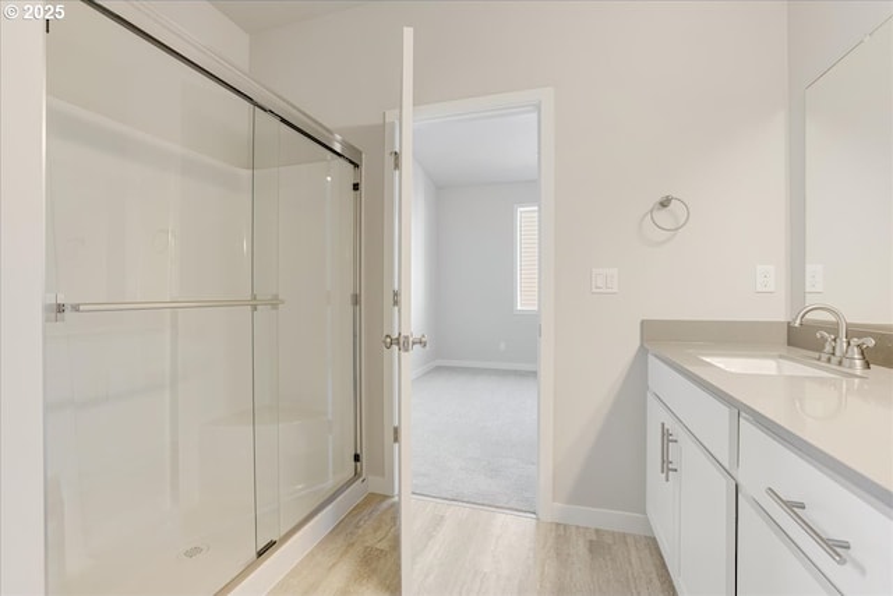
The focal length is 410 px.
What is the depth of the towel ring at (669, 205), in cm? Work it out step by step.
Edges: (646, 215), (690, 215)
True size ~ 19.9 cm
Size in pixels = 690 - 646 = 44 px
Depth = focal length * true size / size in pixels = 410 * 19.9 / 44 = 185.4 cm
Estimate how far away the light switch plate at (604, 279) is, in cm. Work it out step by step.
Edges: (591, 280), (618, 280)
True size ~ 12.8 cm
Size in pixels = 618 - 591 = 27 px
Depth = focal length * true size / size in pixels = 410 * 12.8 / 27 = 194.4 cm
